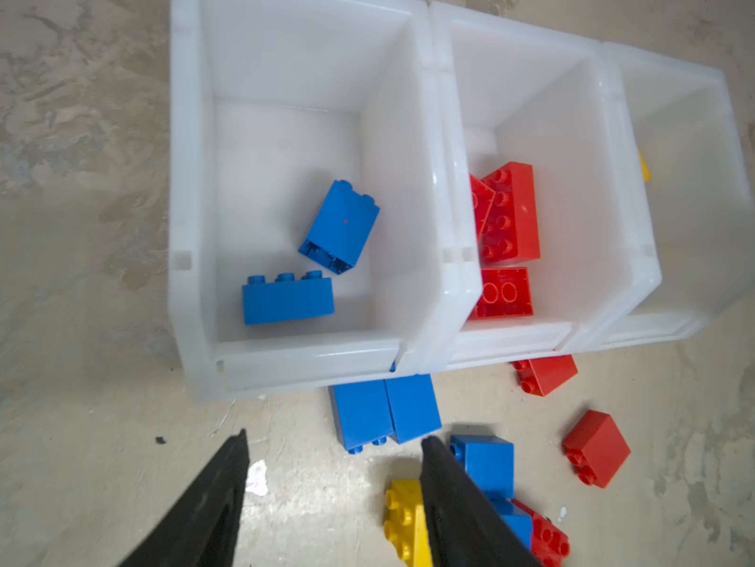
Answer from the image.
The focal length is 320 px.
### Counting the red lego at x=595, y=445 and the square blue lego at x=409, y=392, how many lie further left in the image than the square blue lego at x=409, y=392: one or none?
none

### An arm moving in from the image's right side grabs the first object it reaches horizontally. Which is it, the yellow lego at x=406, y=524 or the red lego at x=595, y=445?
the red lego

